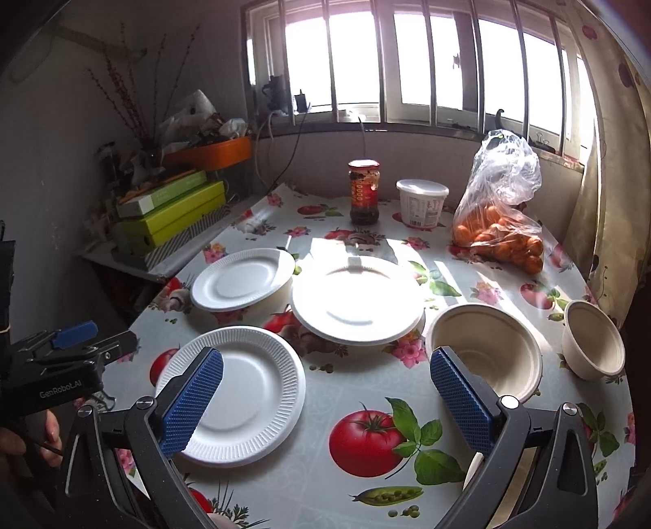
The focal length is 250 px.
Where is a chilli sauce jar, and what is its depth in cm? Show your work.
Location: (365, 171)
Endpoints: (350, 192), (377, 192)
Size in pixels = 377 − 350 = 27 px
Physical size ≈ 5.6 cm
Distance from the camera = focal length × physical size / size in pixels = 250 × 5.6 / 27 = 51.9 cm
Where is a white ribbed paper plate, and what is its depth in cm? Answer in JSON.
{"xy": [254, 408], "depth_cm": 21.9}
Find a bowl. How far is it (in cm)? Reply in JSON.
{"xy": [489, 340], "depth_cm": 23.3}
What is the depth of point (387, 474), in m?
0.16
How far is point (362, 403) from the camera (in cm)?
21.9
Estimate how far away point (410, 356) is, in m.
0.26
